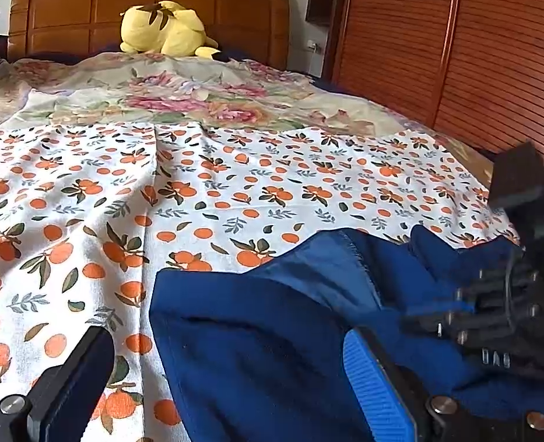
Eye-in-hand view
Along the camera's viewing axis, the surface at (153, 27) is 1316 mm out.
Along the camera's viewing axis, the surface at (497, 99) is 915 mm out.
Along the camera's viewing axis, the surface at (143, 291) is 280 mm out.
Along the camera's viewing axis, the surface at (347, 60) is 1575 mm out.
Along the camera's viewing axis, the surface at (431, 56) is 1126 mm out.
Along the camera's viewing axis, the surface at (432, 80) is 1143 mm out.
